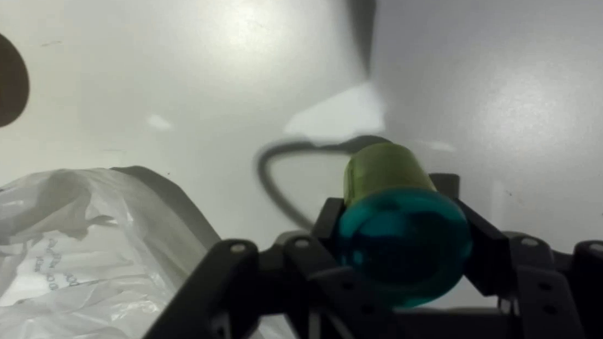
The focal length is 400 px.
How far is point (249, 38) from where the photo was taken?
0.193m

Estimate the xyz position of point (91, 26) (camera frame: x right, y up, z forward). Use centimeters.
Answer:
(-10.4, 7.1, 20.4)

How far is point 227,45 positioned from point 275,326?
5.78 inches

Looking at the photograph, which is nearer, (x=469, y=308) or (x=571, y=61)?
(x=571, y=61)

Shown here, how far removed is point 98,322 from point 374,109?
0.193 meters

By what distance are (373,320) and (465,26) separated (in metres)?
0.147

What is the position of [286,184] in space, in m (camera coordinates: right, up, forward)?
(-0.007, -0.008, 0.208)

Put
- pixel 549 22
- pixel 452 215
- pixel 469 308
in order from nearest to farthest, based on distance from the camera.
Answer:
pixel 452 215 → pixel 549 22 → pixel 469 308

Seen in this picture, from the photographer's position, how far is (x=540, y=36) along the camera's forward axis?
6.85 inches

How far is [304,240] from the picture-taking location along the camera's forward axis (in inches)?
4.95

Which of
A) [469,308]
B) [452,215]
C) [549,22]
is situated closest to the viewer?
[452,215]

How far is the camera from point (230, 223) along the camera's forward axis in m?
0.217

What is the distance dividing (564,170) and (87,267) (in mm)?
251

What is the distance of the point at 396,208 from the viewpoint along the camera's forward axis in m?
0.132

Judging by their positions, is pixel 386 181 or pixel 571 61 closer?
pixel 386 181

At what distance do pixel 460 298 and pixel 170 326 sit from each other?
168mm

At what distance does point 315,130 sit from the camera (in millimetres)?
199

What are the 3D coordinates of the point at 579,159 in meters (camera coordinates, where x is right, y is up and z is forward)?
(0.131, 0.005, 0.183)

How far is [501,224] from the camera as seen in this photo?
196mm

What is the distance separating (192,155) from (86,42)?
76 millimetres

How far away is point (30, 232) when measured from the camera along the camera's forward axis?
226mm

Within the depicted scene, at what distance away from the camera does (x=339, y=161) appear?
0.201 meters

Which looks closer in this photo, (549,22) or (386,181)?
(386,181)
